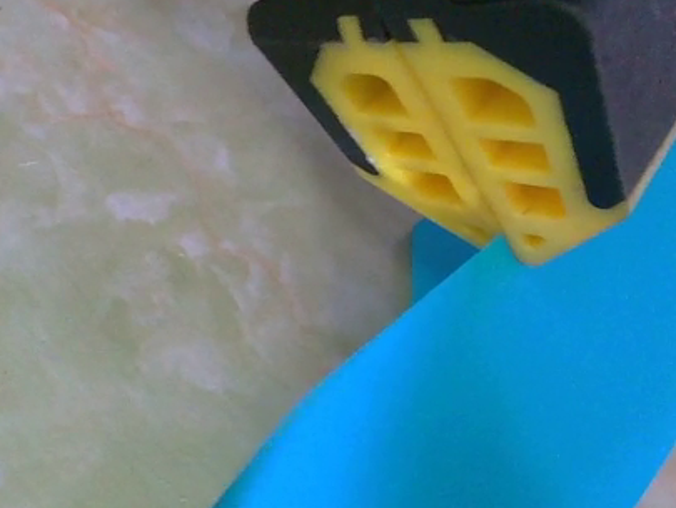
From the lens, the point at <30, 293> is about thirteen centimetres away.
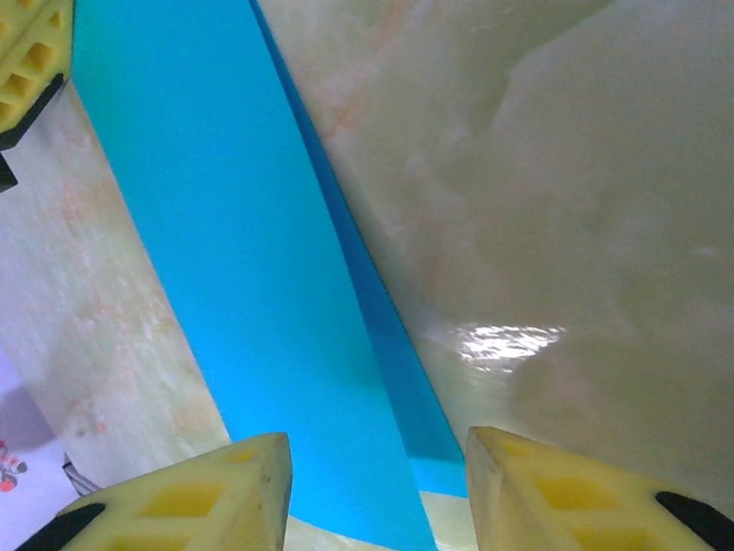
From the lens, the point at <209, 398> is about twenty centimetres away.
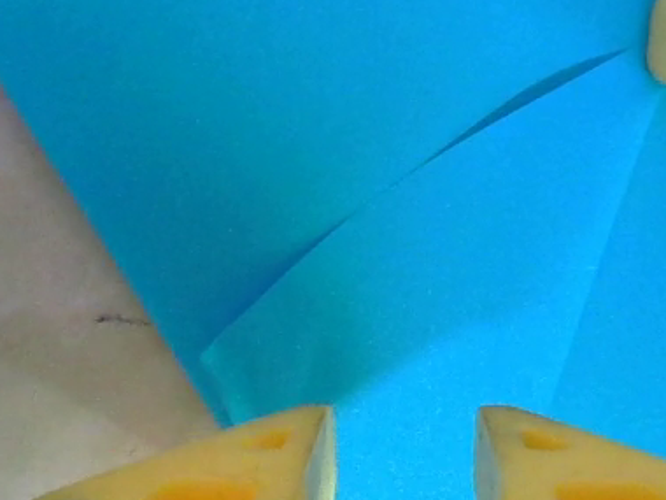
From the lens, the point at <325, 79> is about ten centimetres away.
